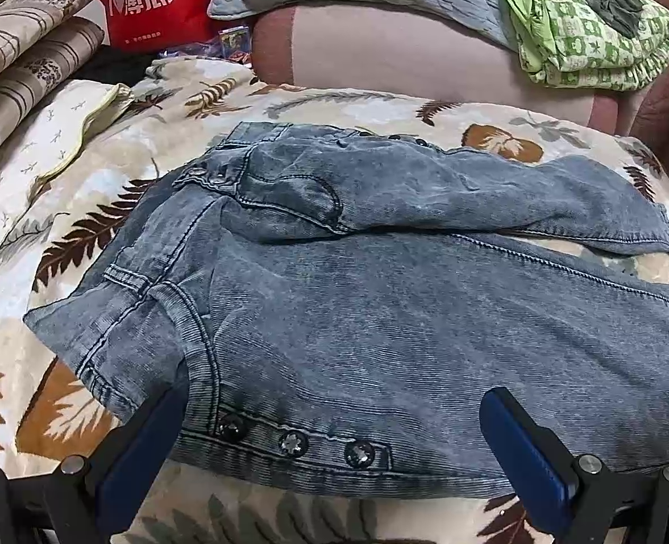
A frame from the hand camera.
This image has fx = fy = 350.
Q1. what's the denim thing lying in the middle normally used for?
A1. it's clothing for wearing on your body.

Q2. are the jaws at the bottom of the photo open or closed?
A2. open

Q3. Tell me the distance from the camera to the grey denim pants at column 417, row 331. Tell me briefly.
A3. Depth: 8 inches.

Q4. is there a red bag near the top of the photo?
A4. yes, near the top left

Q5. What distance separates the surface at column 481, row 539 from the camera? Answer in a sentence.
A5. The camera is 5 inches from the surface at column 481, row 539.

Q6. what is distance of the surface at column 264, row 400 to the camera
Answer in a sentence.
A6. I'd say 6 inches.

